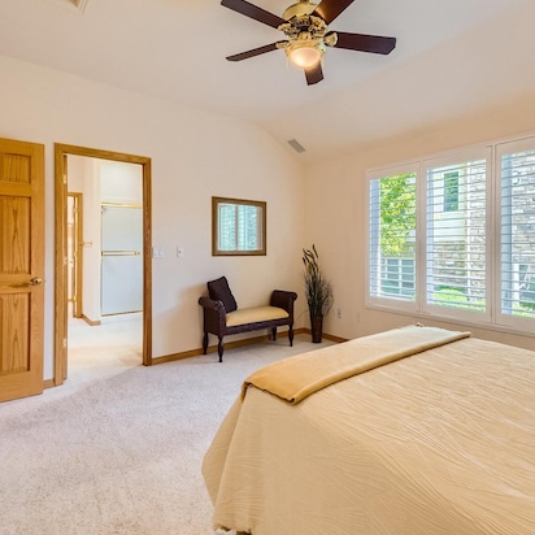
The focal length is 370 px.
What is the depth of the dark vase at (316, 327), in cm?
497.7
